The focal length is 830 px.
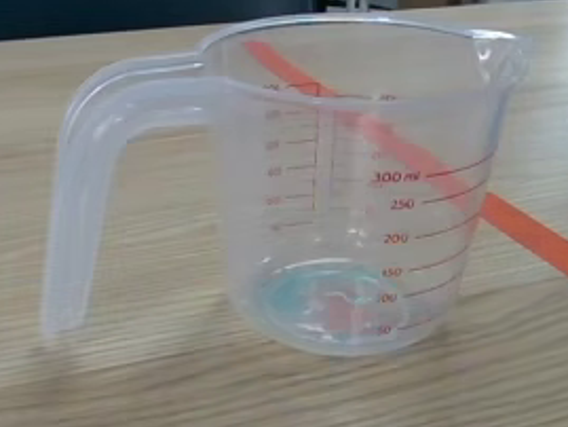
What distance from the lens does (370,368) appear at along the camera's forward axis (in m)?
0.249

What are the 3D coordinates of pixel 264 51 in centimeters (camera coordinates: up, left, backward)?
(5.0, 0.7, -26.4)

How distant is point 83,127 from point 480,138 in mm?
106

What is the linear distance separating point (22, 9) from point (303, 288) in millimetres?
533

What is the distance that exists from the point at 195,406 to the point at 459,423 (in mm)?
72

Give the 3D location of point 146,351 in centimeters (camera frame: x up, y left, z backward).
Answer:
(-4.2, 4.2, -25.0)

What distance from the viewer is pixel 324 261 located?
0.763ft

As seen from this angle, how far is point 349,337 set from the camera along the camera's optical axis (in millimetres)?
250

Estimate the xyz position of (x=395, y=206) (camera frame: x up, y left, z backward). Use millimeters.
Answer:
(2, -29, -224)

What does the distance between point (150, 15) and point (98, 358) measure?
1.760 feet

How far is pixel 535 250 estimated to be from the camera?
325mm

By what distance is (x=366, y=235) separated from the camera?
22.8 centimetres

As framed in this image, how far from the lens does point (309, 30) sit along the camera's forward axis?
270 mm

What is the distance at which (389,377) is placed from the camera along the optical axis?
0.809ft

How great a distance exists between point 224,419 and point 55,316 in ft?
0.217

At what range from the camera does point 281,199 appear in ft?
0.733

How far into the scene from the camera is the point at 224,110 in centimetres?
22.0
